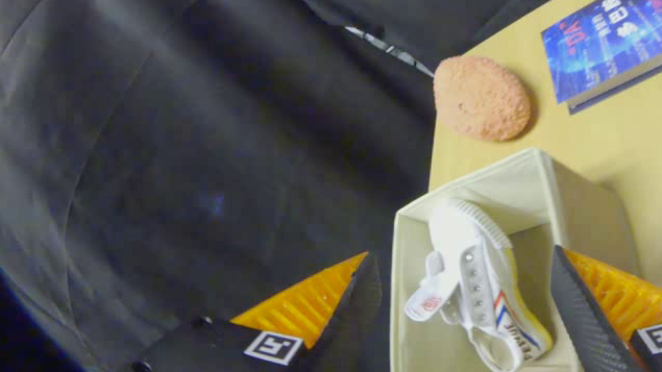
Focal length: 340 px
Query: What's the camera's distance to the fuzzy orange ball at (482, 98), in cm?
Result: 43.6 cm
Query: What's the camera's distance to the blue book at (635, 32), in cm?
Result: 25.6 cm
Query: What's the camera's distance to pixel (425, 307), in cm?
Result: 30.0 cm
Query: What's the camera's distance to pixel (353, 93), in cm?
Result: 79.3 cm
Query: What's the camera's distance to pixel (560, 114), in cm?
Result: 38.8 cm
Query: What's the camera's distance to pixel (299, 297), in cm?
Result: 12.0 cm
